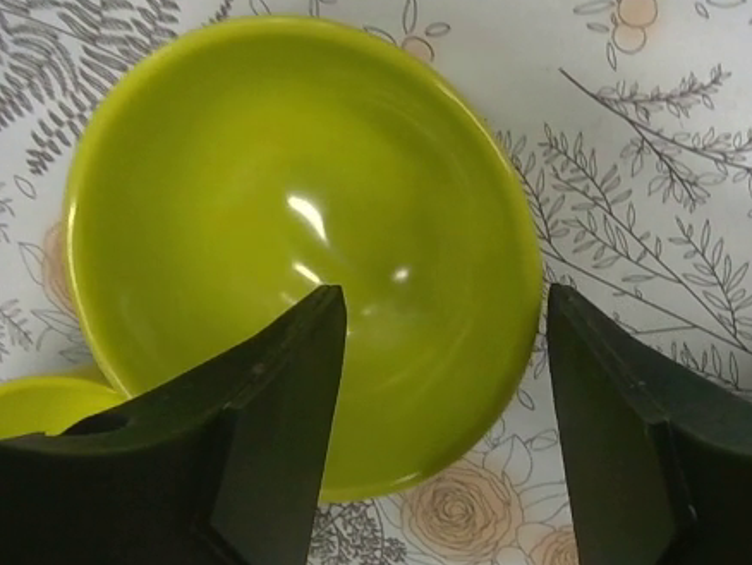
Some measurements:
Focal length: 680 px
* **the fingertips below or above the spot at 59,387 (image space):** Above
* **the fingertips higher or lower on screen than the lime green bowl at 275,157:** Lower
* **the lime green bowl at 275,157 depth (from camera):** 7 inches
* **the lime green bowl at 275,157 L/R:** Left
